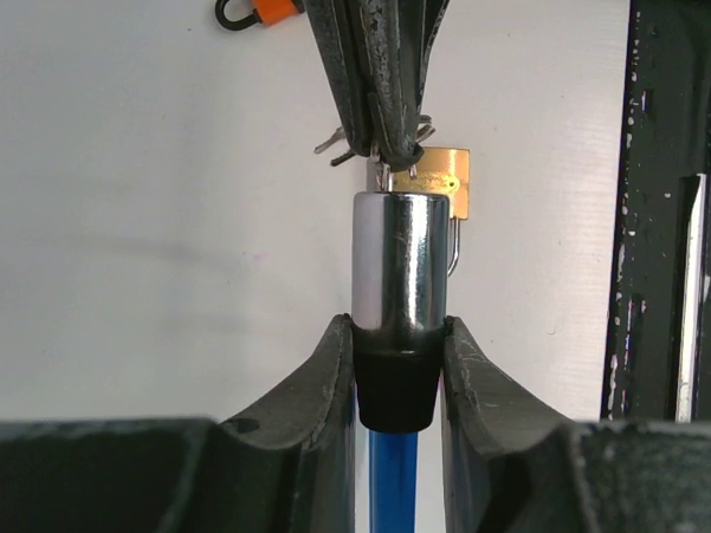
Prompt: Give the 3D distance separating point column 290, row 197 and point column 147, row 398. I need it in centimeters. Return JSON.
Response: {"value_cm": 18.0}

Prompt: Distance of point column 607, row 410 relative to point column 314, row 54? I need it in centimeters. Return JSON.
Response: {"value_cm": 33.9}

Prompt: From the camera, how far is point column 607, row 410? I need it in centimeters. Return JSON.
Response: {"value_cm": 34.6}

